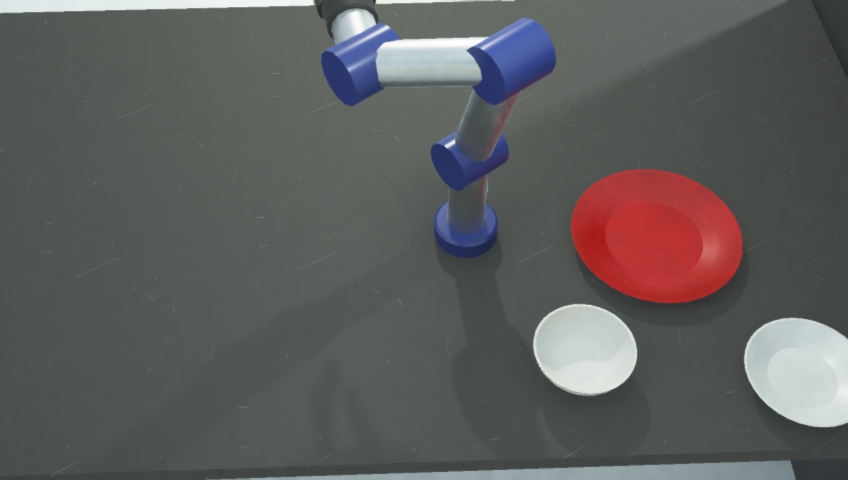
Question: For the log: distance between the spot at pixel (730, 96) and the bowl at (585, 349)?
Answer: 0.59 m

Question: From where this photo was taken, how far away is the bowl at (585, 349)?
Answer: 1.25 m

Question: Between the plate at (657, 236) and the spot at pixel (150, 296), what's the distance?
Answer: 0.75 m

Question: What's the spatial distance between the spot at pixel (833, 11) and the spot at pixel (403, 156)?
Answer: 0.85 m

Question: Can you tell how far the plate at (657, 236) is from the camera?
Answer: 1.37 m

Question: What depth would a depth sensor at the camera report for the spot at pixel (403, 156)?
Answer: 1.48 m

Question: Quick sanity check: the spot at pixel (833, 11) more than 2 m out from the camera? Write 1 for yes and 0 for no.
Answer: 0

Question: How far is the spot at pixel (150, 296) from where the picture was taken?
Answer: 1.31 m

